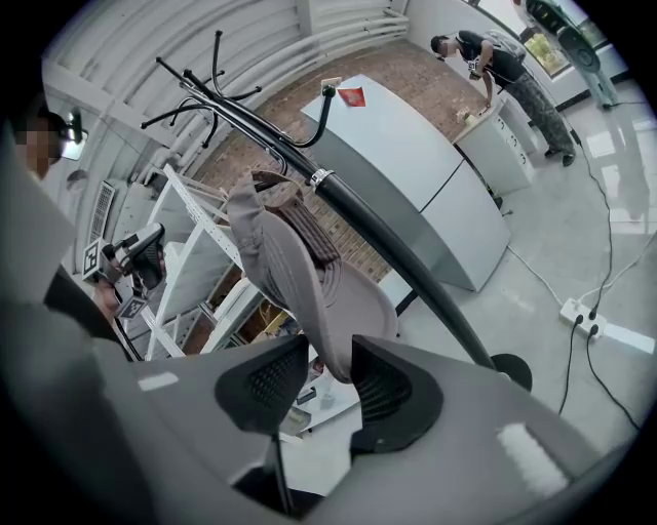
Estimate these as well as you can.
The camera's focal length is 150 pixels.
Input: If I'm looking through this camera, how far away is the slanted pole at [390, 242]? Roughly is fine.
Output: 26 cm
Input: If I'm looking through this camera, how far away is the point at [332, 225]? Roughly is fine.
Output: 127 cm
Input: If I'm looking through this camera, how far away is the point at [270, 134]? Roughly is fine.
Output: 24 cm
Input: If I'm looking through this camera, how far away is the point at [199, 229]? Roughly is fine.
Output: 62 cm
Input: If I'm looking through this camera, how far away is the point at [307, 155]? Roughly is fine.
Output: 122 cm
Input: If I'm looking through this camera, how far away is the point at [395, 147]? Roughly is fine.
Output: 64 cm
